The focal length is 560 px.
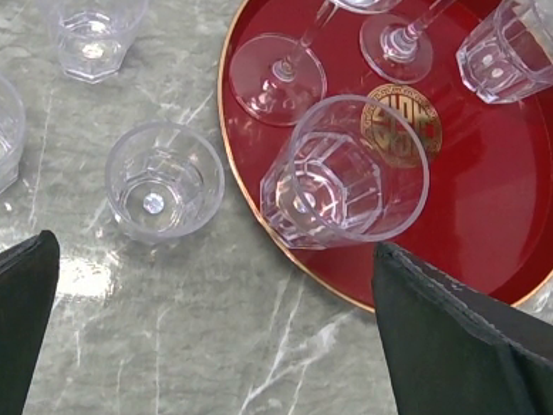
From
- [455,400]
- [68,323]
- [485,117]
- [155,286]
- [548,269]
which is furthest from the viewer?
[485,117]

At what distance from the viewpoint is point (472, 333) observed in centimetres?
8.8

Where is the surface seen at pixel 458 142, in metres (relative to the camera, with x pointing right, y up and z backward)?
(0.143, 0.051, -0.448)

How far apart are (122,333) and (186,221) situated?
78 millimetres

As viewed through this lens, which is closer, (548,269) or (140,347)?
(140,347)

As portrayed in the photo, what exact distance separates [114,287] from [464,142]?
290mm

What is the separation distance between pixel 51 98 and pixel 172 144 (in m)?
0.089

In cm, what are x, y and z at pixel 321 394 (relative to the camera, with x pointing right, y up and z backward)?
(2.9, -12.0, -36.6)

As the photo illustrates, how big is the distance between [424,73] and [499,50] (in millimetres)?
57

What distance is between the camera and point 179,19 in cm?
39.7

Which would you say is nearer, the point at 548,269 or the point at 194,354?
the point at 194,354

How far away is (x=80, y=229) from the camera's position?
339 millimetres

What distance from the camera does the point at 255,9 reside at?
407 millimetres

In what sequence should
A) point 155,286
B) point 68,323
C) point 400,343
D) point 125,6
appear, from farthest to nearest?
1. point 125,6
2. point 155,286
3. point 68,323
4. point 400,343

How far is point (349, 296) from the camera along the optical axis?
36.1 centimetres

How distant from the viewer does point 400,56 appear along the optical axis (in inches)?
17.38

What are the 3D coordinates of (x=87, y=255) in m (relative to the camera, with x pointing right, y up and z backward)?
(-0.117, -0.029, -0.337)

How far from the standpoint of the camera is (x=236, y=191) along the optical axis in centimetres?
37.9

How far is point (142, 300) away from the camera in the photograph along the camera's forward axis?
0.342 metres

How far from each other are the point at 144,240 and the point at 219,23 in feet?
0.570

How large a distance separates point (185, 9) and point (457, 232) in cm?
26.1

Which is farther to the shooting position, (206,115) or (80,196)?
(206,115)

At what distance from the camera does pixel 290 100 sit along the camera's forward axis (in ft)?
1.325
